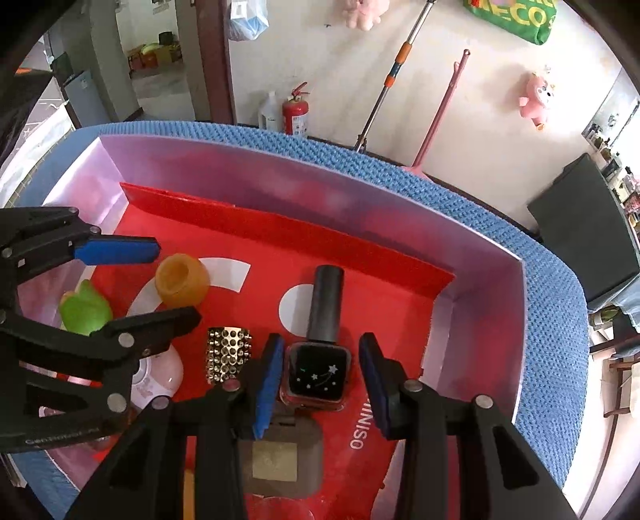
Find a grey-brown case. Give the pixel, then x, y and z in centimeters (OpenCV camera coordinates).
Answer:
(279,456), at (-2.0, 8.7, 9.5)

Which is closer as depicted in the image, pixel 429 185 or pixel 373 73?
pixel 429 185

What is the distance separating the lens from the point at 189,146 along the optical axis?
109 millimetres

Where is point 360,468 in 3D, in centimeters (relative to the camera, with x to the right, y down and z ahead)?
(2.3, 11.0, 10.9)

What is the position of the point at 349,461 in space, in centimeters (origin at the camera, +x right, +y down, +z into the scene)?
(1.7, 10.5, 11.0)

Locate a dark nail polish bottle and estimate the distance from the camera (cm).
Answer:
[320, 360], 11.3 cm

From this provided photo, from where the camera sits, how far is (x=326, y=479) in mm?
105

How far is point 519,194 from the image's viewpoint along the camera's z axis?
0.948m

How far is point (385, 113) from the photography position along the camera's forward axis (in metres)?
0.912

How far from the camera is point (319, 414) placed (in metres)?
0.121

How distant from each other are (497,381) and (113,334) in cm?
16.3

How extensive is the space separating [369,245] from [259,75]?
50.95 inches

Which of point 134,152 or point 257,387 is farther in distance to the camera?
point 134,152

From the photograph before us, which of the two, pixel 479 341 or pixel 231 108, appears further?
pixel 231 108

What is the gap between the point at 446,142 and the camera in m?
0.913

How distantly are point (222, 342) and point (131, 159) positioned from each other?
0.519 feet

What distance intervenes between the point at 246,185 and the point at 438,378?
0.524 feet

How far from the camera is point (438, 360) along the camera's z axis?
0.133 meters

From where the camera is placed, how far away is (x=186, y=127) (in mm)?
214
